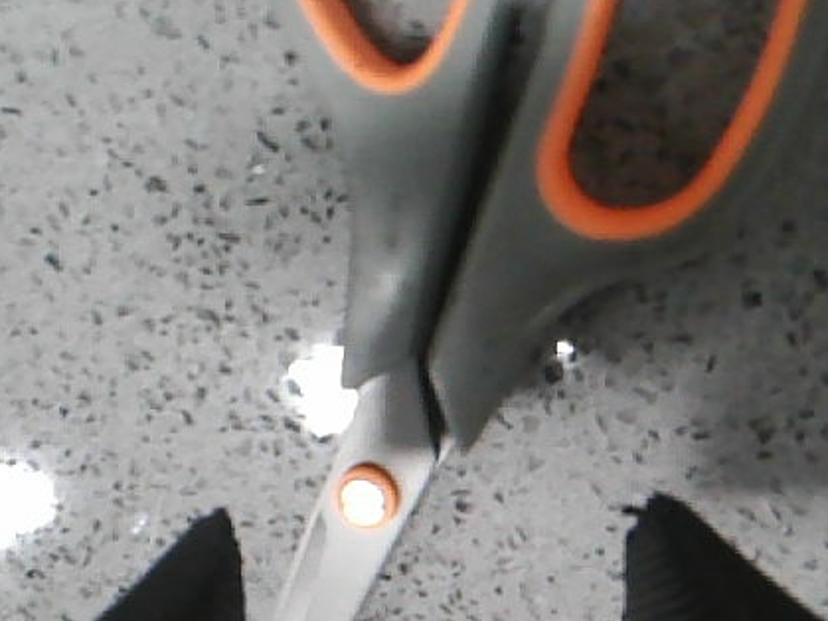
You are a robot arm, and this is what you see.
Q: What is the two-direction offset between the gripper axis and the scissors at column 481, row 238?
A: Roughly 5 mm right and 35 mm up.
Q: What advance is still needed to bring the fingertips level with the scissors at column 481, row 238?
A: That'd be 27 mm.
